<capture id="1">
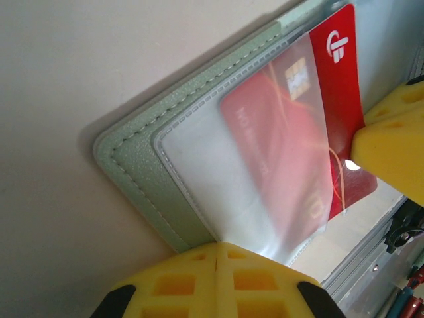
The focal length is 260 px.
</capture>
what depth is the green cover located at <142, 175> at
Somewhere near 6.4 cm.
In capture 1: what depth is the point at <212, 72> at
6.5 cm from the camera.
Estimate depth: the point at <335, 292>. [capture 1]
It's roughly 24.6 cm from the lens.
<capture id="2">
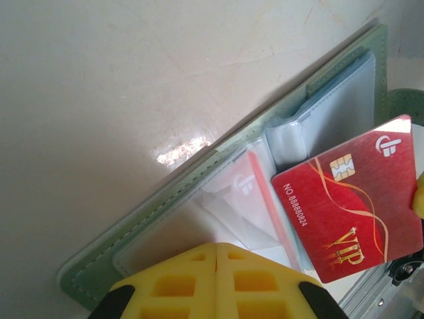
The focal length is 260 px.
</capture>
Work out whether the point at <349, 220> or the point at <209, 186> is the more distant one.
The point at <349, 220> is further.
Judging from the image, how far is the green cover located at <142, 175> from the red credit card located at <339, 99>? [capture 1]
~7.4 cm
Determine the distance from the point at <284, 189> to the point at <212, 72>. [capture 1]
My estimate is 5.5 cm.
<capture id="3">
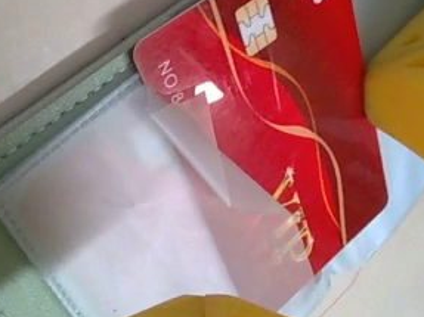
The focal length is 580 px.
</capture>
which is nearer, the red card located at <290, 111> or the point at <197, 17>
The point at <197, 17>, I think.
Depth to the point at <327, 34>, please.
It's about 13.0 cm away.
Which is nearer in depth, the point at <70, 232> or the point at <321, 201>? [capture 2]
That would be the point at <70, 232>.
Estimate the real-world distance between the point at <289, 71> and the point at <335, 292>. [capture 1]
I'd say 24.7 cm.
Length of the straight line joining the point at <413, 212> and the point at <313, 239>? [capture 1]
Estimated: 21.8 cm.
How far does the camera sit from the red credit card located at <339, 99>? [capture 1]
Its depth is about 9.3 cm.
